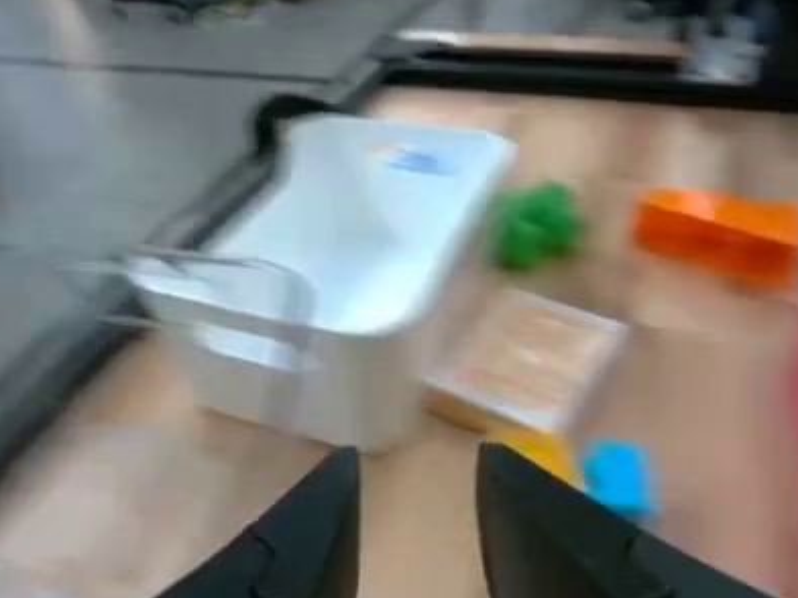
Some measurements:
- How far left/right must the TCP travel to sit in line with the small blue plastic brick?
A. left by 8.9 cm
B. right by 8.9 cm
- B
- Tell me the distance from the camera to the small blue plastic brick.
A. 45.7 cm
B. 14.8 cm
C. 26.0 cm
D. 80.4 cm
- C
